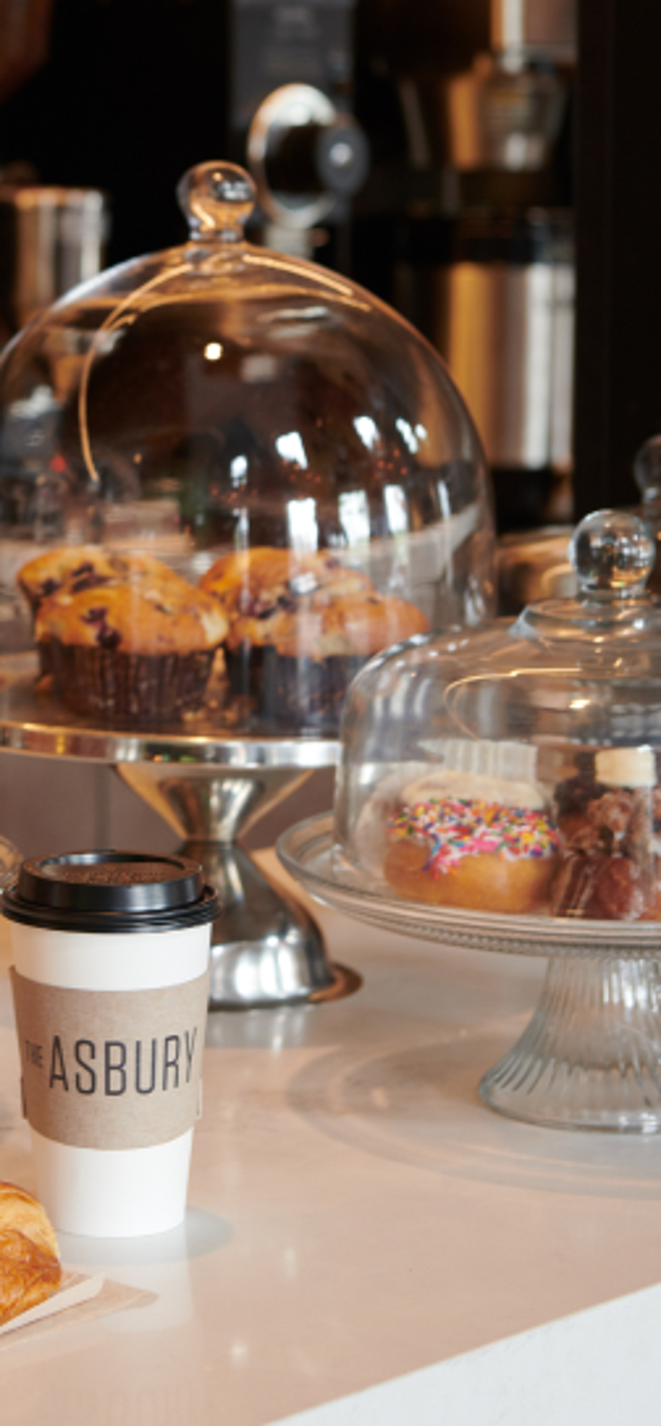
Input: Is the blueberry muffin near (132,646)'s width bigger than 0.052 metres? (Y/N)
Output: Y
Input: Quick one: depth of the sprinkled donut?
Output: approximately 1.26 metres
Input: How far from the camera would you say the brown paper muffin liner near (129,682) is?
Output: approximately 1.45 metres
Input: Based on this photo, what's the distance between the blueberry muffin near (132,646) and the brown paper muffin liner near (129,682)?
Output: approximately 0.02 metres
